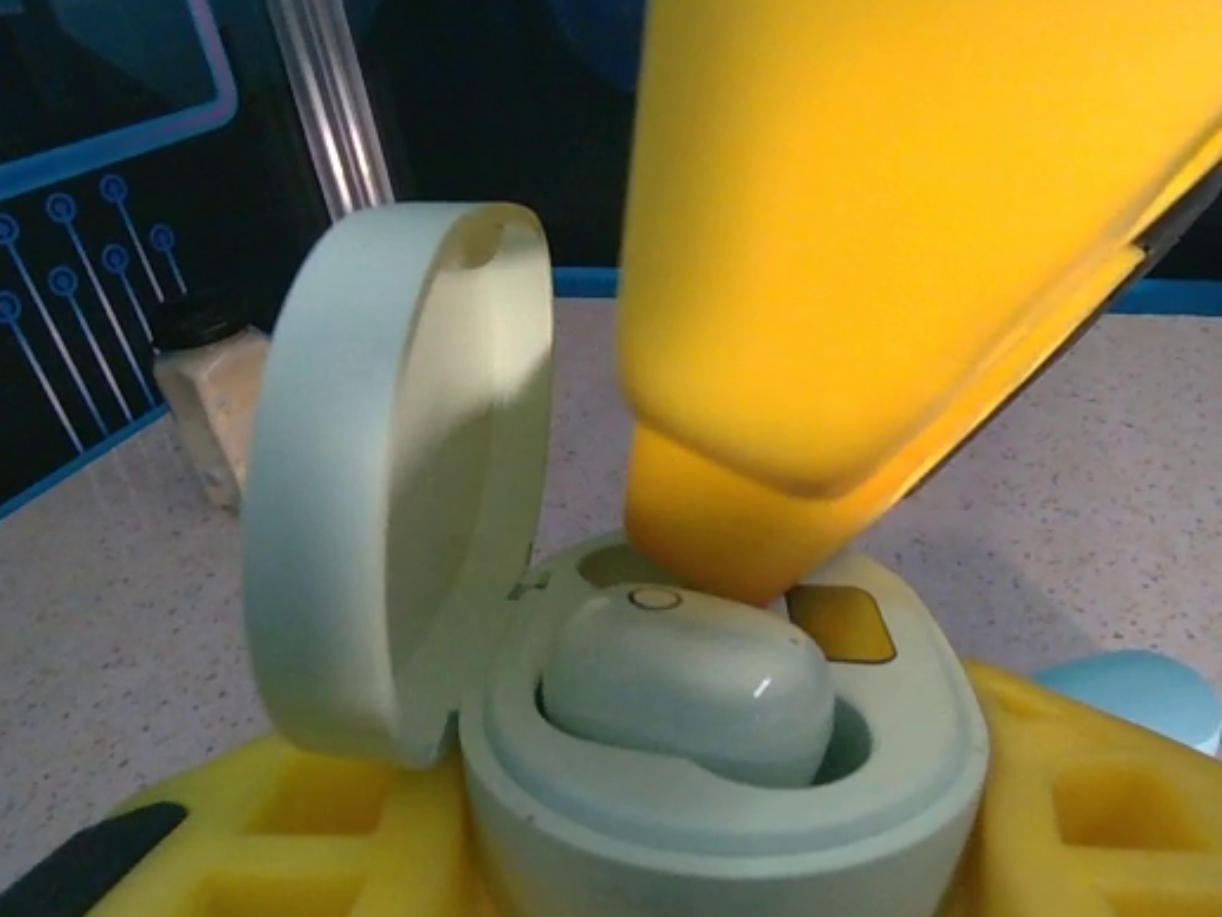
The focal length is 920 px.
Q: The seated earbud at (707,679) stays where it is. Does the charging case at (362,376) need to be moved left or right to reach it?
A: right
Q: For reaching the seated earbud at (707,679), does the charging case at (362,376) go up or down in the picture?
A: down
